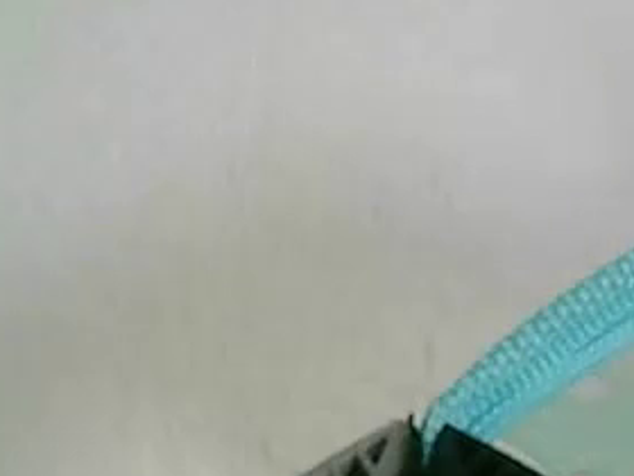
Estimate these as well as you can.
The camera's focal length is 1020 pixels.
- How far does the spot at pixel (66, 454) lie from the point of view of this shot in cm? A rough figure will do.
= 34
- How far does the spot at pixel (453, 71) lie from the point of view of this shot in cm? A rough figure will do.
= 37
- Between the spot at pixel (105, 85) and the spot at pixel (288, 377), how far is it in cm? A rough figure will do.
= 13
